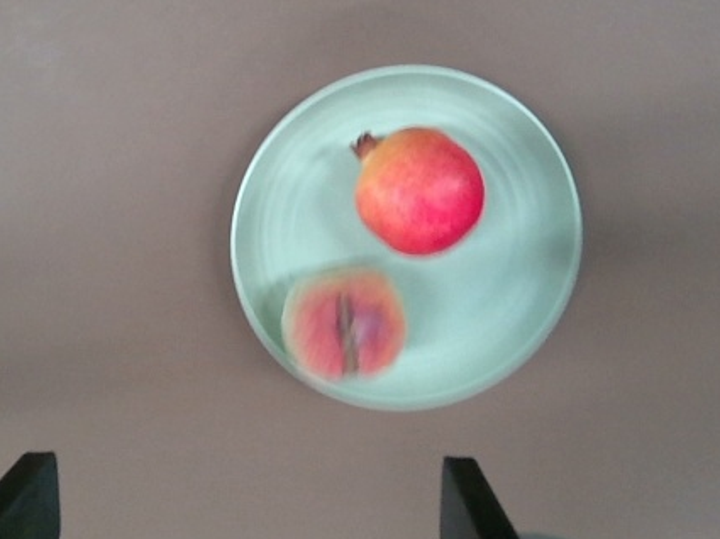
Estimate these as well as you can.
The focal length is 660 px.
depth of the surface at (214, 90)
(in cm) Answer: 41.3 centimeters
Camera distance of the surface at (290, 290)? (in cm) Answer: 44.4 centimeters
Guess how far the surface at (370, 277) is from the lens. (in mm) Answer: 417 millimeters
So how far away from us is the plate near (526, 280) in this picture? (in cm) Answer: 45.4 centimeters
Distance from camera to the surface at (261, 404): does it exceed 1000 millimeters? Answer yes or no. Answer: No
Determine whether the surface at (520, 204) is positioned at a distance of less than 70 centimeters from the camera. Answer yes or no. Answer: Yes
